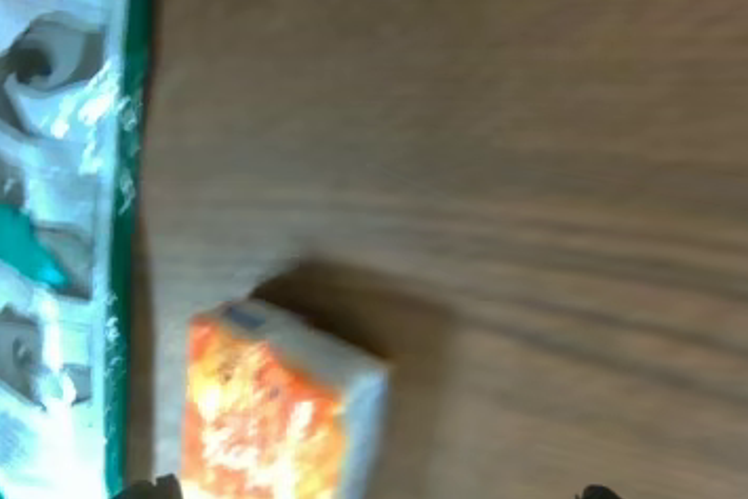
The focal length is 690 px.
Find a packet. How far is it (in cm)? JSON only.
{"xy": [285, 401], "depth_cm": 16.9}
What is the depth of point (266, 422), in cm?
17.3
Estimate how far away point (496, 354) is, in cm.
16.4
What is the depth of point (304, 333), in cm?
18.0
